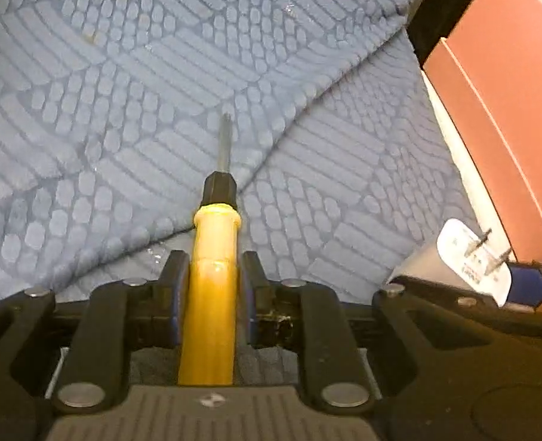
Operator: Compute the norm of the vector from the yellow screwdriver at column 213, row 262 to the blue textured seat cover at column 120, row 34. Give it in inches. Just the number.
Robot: 7.2
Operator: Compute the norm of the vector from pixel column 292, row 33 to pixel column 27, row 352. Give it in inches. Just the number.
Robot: 11.4
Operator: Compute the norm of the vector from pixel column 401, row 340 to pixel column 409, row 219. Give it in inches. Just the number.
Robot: 7.4
